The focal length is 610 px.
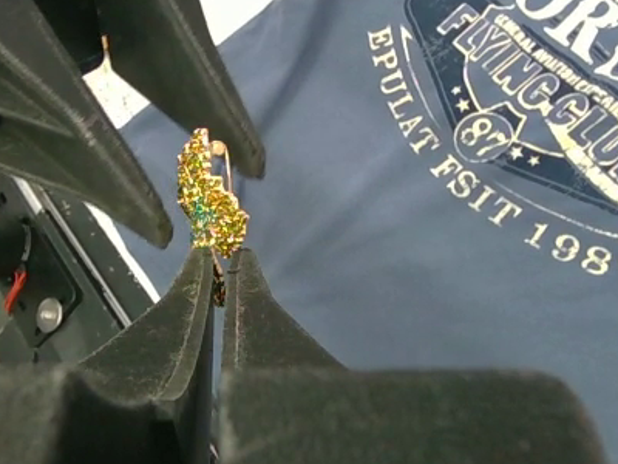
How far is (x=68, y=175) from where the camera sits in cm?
16.8

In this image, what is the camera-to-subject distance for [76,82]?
143 mm

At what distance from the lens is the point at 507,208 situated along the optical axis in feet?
1.258

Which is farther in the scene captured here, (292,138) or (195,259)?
(292,138)

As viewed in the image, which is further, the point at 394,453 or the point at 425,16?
the point at 425,16

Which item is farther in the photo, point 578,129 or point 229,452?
point 578,129

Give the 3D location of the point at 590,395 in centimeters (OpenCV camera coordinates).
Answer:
(15.0, 8.6, 34.7)

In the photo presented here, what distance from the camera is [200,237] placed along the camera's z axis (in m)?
0.146

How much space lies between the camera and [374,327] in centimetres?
40.4

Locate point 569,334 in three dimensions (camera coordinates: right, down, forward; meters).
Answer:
(0.144, 0.056, 0.357)

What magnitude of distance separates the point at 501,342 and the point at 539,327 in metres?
0.023

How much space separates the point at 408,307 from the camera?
0.397 m

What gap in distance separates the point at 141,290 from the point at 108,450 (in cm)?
46.9

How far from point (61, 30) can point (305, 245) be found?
0.898ft

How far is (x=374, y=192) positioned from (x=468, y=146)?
0.224 ft

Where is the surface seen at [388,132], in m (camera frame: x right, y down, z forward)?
(0.055, -0.070, 0.426)

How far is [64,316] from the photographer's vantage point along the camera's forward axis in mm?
521

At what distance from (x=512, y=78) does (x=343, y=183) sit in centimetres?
13.0

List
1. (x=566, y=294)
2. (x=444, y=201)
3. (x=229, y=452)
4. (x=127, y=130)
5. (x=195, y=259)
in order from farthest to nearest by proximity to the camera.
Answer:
(x=127, y=130), (x=444, y=201), (x=566, y=294), (x=195, y=259), (x=229, y=452)

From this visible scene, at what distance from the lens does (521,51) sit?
397 millimetres

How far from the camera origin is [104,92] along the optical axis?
559mm

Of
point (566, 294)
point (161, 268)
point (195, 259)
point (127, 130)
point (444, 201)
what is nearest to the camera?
point (195, 259)

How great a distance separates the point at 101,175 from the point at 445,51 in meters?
0.323
